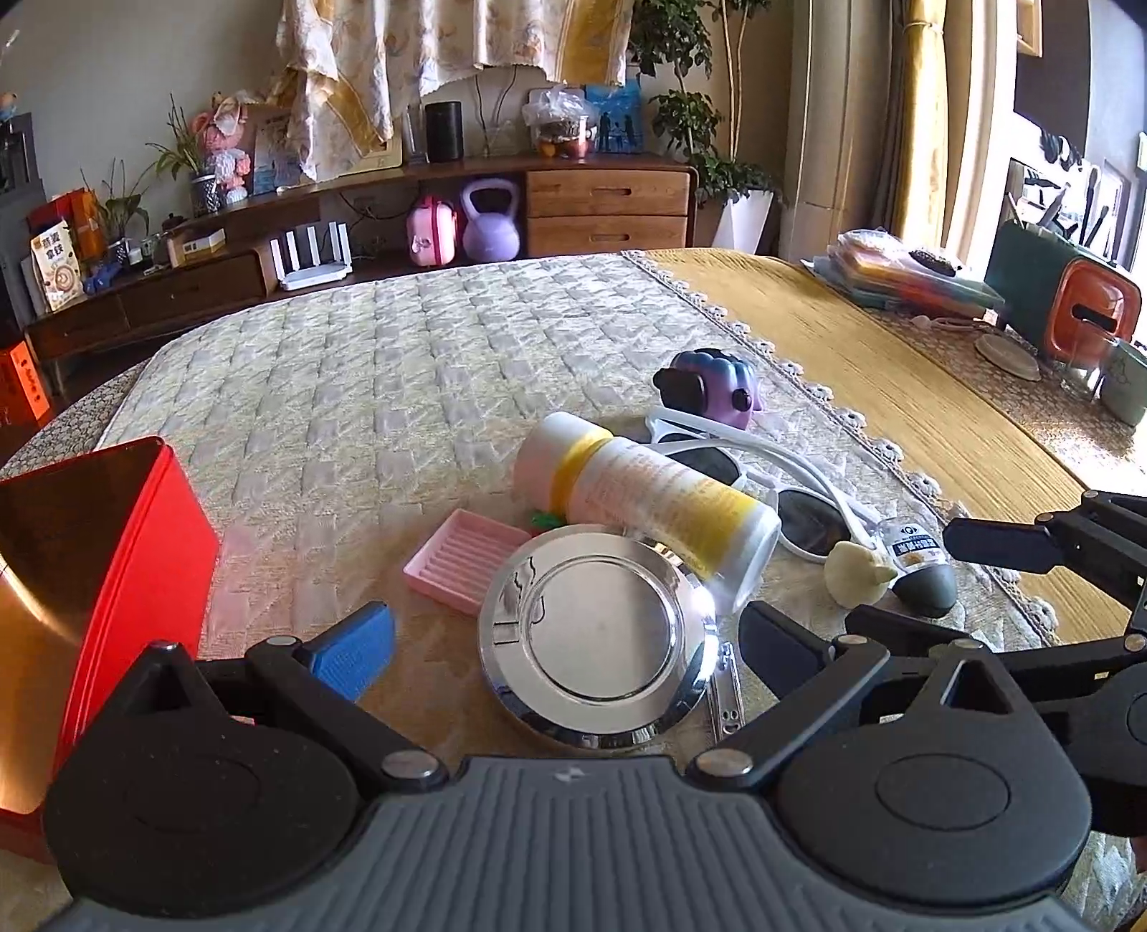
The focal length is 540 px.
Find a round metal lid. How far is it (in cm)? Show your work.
Position in the image: (595, 635)
Endpoints: (488, 590), (705, 689)
Size in pixels = √((705 − 488)² + (689 − 590)²) = 239 px
Real size ≈ 7.3 cm
Distance = focal length × real size ÷ size in pixels = 540 × 7.3 ÷ 239 = 16.5 cm
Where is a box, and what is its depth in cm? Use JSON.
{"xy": [113, 525], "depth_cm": 20.9}
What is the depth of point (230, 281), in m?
1.358
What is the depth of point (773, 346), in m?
0.385
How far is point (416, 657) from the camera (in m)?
0.185
